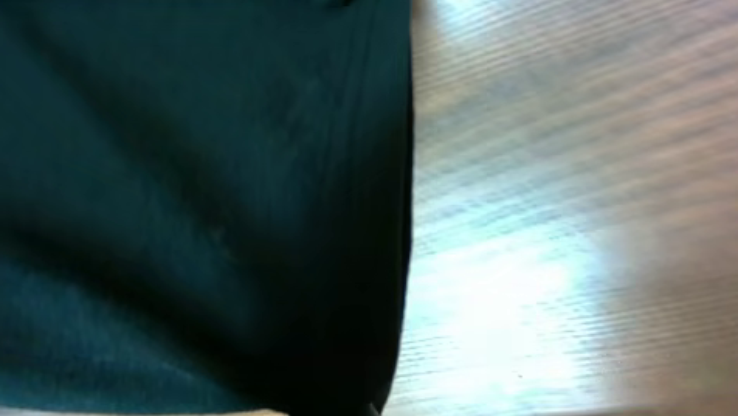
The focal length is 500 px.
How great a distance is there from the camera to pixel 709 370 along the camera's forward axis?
0.818ft

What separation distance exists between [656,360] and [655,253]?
0.059 meters

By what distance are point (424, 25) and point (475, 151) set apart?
0.194 ft

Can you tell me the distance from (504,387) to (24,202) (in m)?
0.279

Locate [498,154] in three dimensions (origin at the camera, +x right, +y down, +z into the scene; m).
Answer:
(0.058, -0.024, 0.232)

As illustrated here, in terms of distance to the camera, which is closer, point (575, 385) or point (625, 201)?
point (625, 201)

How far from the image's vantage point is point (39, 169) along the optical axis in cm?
25.0

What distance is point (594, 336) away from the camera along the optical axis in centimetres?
25.5

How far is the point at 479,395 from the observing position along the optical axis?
0.283 m

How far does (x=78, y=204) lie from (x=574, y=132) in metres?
0.242

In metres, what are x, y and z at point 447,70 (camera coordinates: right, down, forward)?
(0.033, -0.059, 0.223)

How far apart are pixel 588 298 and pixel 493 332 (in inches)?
1.94

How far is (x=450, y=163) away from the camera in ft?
0.780

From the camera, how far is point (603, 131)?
0.220 m

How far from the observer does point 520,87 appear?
220 millimetres

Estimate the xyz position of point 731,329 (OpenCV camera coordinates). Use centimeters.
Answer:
(16.7, 5.7, 24.0)

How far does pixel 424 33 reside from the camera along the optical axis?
21.9 centimetres

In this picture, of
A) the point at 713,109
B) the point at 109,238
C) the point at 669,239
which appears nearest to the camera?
the point at 713,109

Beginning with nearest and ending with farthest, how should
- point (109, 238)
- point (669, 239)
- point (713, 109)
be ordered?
point (713, 109), point (669, 239), point (109, 238)

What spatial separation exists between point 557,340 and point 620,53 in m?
0.139

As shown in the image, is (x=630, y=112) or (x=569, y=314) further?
(x=569, y=314)

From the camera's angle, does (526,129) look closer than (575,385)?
Yes

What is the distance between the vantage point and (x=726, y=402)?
0.254 m
